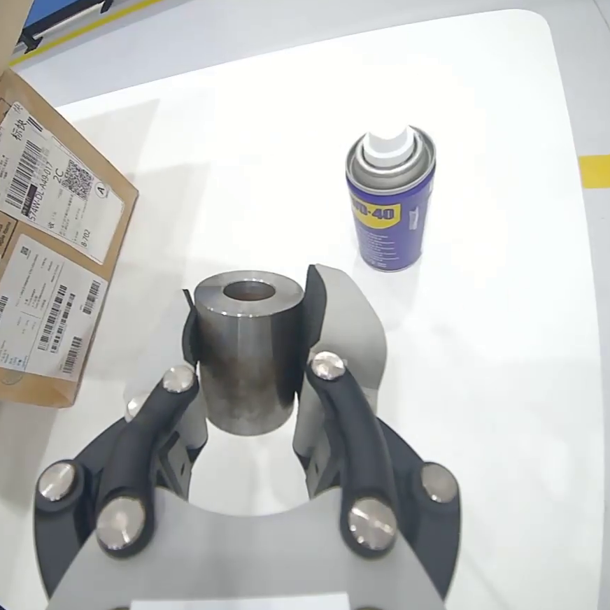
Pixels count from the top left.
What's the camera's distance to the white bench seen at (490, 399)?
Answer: 19.1cm
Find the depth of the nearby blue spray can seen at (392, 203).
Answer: 17.3cm
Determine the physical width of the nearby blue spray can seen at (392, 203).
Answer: 4.2cm
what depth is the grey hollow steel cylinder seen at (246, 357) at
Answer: 9.7cm
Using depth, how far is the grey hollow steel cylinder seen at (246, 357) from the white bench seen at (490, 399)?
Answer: 17.1cm
